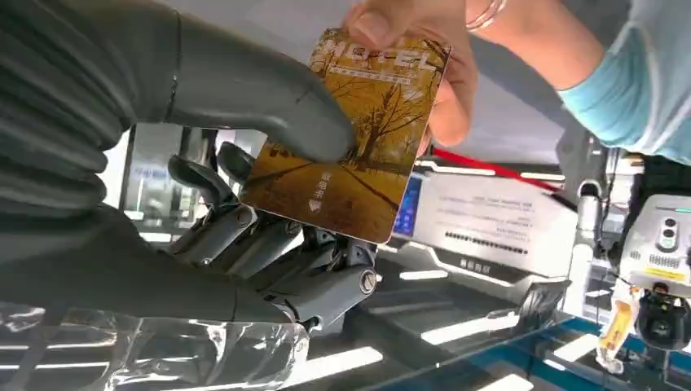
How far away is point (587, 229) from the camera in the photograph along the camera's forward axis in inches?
63.21

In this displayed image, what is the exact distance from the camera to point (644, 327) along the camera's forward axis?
1.48 metres

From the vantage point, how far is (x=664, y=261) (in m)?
1.34

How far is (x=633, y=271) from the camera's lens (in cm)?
141.9

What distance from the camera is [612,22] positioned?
186.3cm

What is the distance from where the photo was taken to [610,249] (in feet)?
4.97

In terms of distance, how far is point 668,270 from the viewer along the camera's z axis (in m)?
1.34

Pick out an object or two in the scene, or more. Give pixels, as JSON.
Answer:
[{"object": "card", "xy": [381, 144]}]

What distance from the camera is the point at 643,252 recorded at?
1.39 meters
